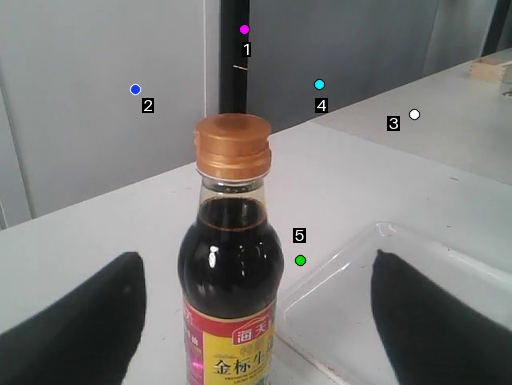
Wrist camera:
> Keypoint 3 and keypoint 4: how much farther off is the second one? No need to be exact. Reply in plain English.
0.47 m behind.
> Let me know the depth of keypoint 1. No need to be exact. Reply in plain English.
The camera is 1.17 m from keypoint 1.
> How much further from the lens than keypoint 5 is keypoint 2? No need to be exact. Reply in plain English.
Around 0.55 m deeper.
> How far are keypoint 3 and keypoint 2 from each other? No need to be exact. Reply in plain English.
They're about 0.73 m apart.
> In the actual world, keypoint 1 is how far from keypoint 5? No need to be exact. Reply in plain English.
~0.87 m
